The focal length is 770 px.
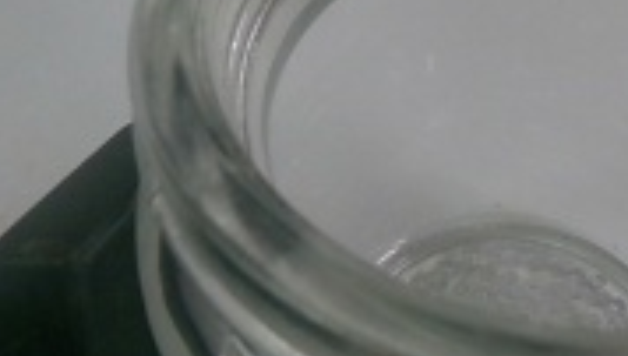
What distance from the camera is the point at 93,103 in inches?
7.47

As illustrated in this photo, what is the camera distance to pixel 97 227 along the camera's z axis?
0.075 m

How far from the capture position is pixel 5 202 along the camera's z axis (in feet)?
0.585

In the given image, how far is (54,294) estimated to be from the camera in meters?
0.071

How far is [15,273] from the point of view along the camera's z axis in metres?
0.071

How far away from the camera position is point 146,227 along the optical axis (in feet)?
0.259
